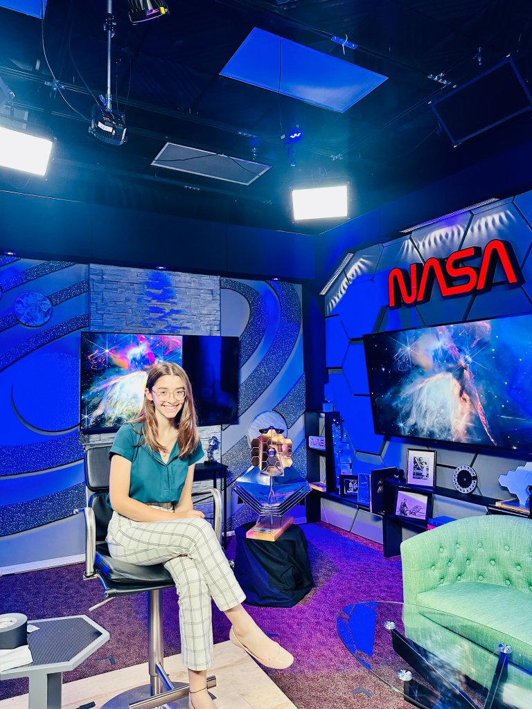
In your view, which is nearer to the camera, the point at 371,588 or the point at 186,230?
the point at 371,588

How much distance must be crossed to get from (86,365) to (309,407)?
8.19 feet

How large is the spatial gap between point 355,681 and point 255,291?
384 cm

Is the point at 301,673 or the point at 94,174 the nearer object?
the point at 301,673

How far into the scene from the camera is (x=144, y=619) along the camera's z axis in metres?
3.17

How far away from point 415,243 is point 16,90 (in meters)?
3.32

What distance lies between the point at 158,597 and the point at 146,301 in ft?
10.4

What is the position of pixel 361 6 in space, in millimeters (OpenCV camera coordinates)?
(527, -1928, 2732)

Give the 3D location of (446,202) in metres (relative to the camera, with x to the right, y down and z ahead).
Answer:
(1.46, -1.23, 3.99)

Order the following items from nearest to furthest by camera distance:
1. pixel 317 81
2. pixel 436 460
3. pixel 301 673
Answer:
pixel 301 673
pixel 317 81
pixel 436 460

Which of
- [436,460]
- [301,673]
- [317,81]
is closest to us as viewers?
[301,673]

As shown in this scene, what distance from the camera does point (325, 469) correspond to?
17.2 ft

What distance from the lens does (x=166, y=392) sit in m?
2.20

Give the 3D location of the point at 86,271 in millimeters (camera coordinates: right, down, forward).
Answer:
(-1676, -778, 4602)

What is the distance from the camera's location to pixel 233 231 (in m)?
5.18

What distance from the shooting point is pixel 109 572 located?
193 centimetres

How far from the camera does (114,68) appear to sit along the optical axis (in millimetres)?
3135

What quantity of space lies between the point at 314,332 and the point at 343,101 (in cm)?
263

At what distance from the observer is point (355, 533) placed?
4.84 metres

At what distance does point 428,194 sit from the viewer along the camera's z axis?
4.16 meters

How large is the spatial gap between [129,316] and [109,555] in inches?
116

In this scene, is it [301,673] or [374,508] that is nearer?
[301,673]

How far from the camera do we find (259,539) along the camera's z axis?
3330mm
